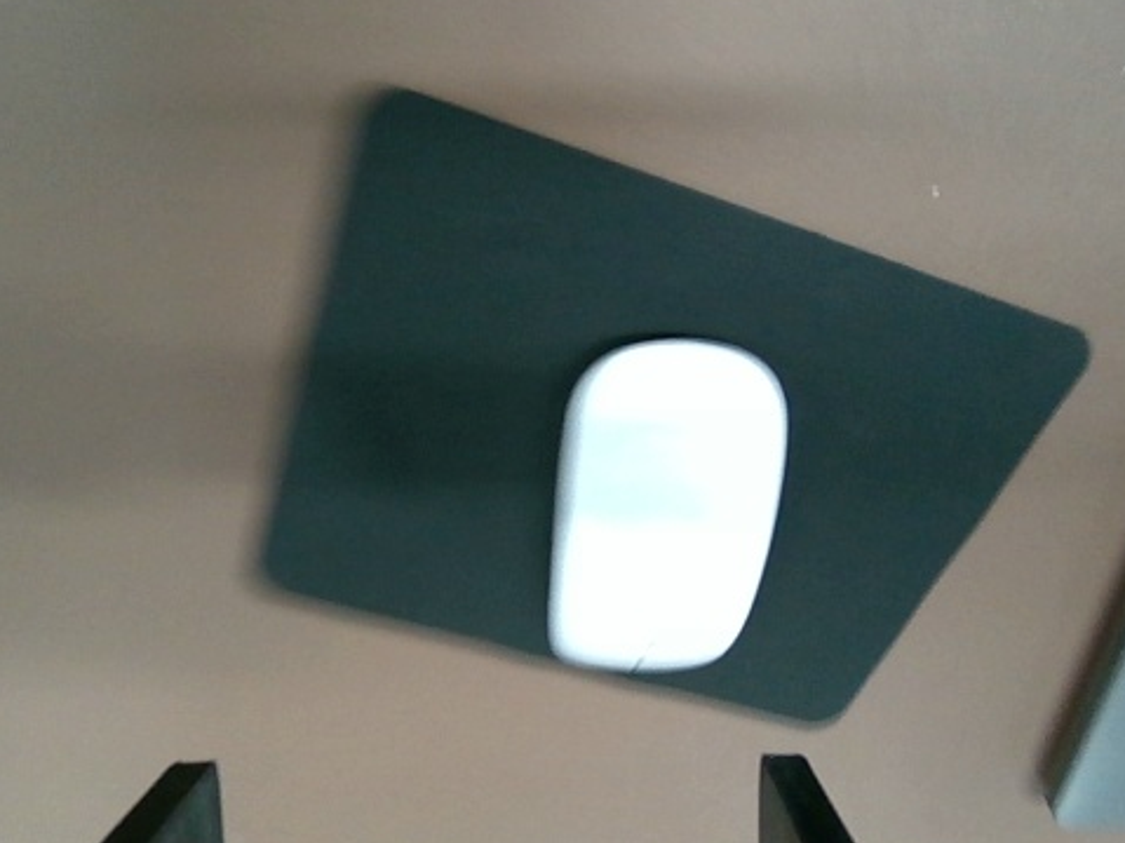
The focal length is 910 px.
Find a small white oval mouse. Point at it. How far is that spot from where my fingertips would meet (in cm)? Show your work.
Where the fingertips would meet: pixel (495, 774), depth ~ 16.4 cm
Small white oval mouse: pixel (672, 442), depth ~ 25.8 cm
Ahead = object depth - fingertip depth = 25.8 - 16.4 = 9.4 cm
Right of the fingertips ~ 4.4 cm
Down from the fingertips ~ -5.9 cm
Total distance = sqrt(ahead**2 + right**2 + down**2) = sqrt(9.4**2 + 4.4**2 + (-5.9)**2) = 11.9 cm
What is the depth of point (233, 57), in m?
0.220
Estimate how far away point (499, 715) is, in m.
0.329
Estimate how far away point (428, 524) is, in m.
0.288
